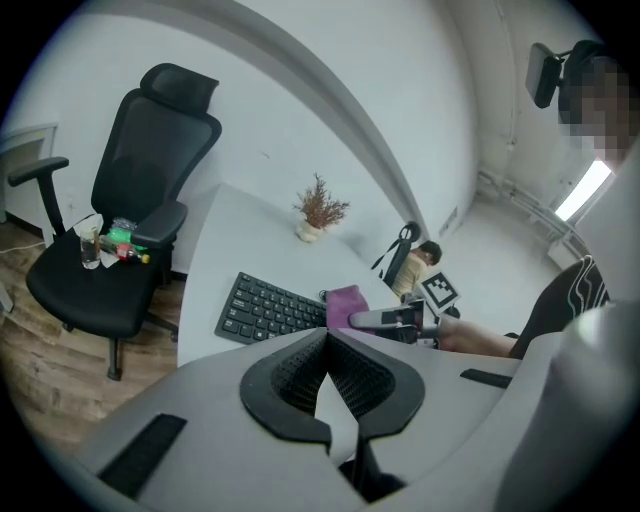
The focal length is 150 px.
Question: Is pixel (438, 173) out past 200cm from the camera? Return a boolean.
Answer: false

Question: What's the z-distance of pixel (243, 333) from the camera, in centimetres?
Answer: 17.2cm

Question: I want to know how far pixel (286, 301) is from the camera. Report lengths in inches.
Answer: 10.7in

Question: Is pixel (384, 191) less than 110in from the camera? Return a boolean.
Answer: true

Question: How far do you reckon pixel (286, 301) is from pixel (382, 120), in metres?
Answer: 1.061m

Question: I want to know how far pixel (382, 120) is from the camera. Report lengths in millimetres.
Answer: 683mm

